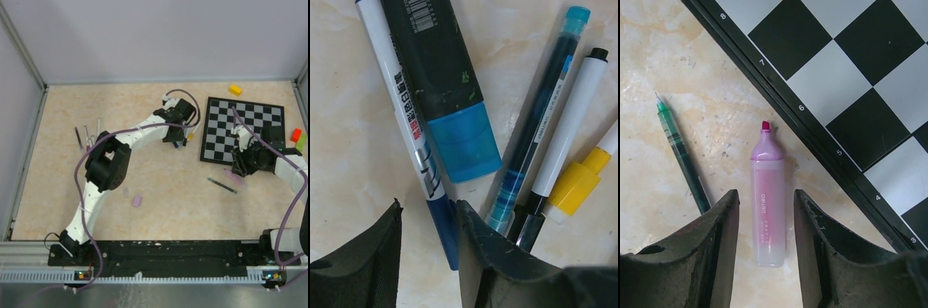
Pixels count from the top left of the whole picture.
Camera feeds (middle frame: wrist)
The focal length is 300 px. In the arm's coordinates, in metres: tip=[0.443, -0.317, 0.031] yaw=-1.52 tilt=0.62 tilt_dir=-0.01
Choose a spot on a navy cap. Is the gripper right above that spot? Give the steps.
Navy cap: pixel (445, 232)
Where the gripper would land: (430, 207)
Offset right in the image: about 0.007 m
Offset up in the image: about -0.013 m
Image right, in the arm's axes = (cos(yaw), sin(yaw)) = (cos(-1.52), sin(-1.52)) = (0.051, -0.999)
Image up, in the arm's axes = (-sin(yaw), cos(yaw)) = (0.999, 0.051)
Move = offset right * image right + offset up * image up = 0.007 * (0.051, -0.999) + (-0.013) * (0.999, 0.051) = (-0.013, -0.008) m
Goal = tip + move = (0.443, -0.317) + (-0.013, -0.008) = (0.430, -0.325) m
Distance to move = sqrt((-0.013)^2 + (-0.008)^2) = 0.015 m
Lined up (within 0.02 m)? 0.015 < 0.02, so yes
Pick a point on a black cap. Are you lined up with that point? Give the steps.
Black cap: pixel (526, 230)
Where the gripper would land: (430, 207)
Offset right in the image: about 0.048 m
Offset up in the image: about -0.012 m
Image right, in the arm's axes = (cos(yaw), sin(yaw)) = (cos(-1.52), sin(-1.52)) = (0.051, -0.999)
Image up, in the arm's axes = (-sin(yaw), cos(yaw)) = (0.999, 0.051)
Move = offset right * image right + offset up * image up = 0.048 * (0.051, -0.999) + (-0.012) * (0.999, 0.051) = (-0.010, -0.049) m
Goal = tip + move = (0.443, -0.317) + (-0.010, -0.049) = (0.433, -0.366) m
Distance to move = sqrt((-0.010)^2 + (-0.049)^2) = 0.050 m
Lined up (within 0.02 m)? 0.050 >= 0.02, so no
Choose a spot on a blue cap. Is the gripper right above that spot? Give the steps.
Blue cap: pixel (465, 141)
Where the gripper would land: (430, 207)
Offset right in the image: about 0.014 m
Offset up in the image: about 0.033 m
Image right, in the arm's axes = (cos(yaw), sin(yaw)) = (cos(-1.52), sin(-1.52)) = (0.051, -0.999)
Image up, in the arm's axes = (-sin(yaw), cos(yaw)) = (0.999, 0.051)
Move = offset right * image right + offset up * image up = 0.014 * (0.051, -0.999) + 0.033 * (0.999, 0.051) = (0.034, -0.012) m
Goal = tip + move = (0.443, -0.317) + (0.034, -0.012) = (0.477, -0.329) m
Distance to move = sqrt(0.034^2 + (-0.012)^2) = 0.036 m
Lined up (within 0.02 m)? 0.036 >= 0.02, so no
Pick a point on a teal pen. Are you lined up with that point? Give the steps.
Teal pen: pixel (539, 119)
Where the gripper would land: (430, 207)
Offset right in the image: about 0.049 m
Offset up in the image: about 0.043 m
Image right, in the arm's axes = (cos(yaw), sin(yaw)) = (cos(-1.52), sin(-1.52)) = (0.051, -0.999)
Image up, in the arm's axes = (-sin(yaw), cos(yaw)) = (0.999, 0.051)
Move = offset right * image right + offset up * image up = 0.049 * (0.051, -0.999) + 0.043 * (0.999, 0.051) = (0.045, -0.047) m
Goal = tip + move = (0.443, -0.317) + (0.045, -0.047) = (0.488, -0.364) m
Distance to move = sqrt(0.045^2 + (-0.047)^2) = 0.065 m
Lined up (within 0.02 m)? 0.065 >= 0.02, so no
